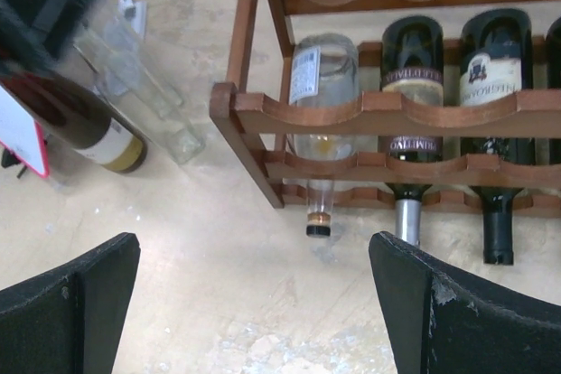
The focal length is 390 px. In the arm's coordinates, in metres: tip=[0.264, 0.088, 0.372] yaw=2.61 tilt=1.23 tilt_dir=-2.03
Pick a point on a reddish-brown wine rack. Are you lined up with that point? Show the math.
Reddish-brown wine rack: at (536, 115)
Spot straight below the gripper: (321, 302)
Error right in the image ≈ 0.158 m
Error up in the image ≈ 0.093 m
Image right, in the arm's axes = (cos(yaw), sin(yaw)) = (cos(2.61), sin(2.61)) = (-0.862, 0.507)
Image up, in the arm's axes = (-sin(yaw), cos(yaw)) = (-0.507, -0.862)
Move = error right · image right + error up · image up = 0.158 · (-0.862, 0.507) + 0.093 · (-0.507, -0.862) = (-0.183, 0.000) m
Goal = tip + move = (0.264, 0.088) + (-0.183, 0.000) = (0.081, 0.088) m
Length of the move = √((-0.183)² + 0.000²) = 0.183 m
Lined up (within 0.02 m)? 0.183 ≥ 0.02, so no
